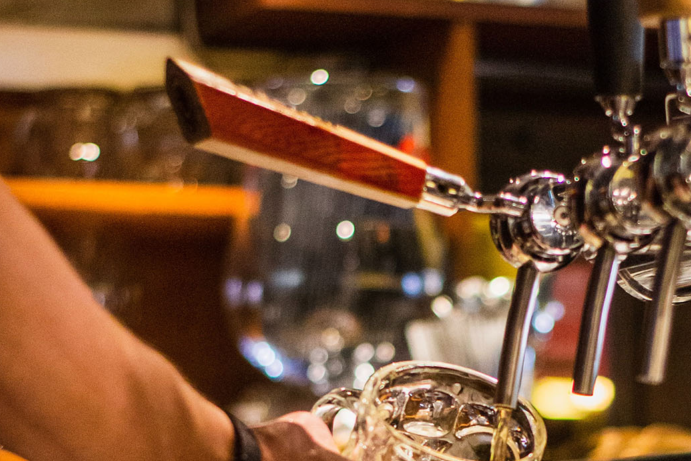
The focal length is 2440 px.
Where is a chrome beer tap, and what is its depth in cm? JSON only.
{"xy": [387, 182], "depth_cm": 120.6}
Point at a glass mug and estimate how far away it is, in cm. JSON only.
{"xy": [437, 444], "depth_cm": 126.1}
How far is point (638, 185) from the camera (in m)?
1.105
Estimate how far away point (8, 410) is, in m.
1.143
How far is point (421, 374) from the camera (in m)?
1.277
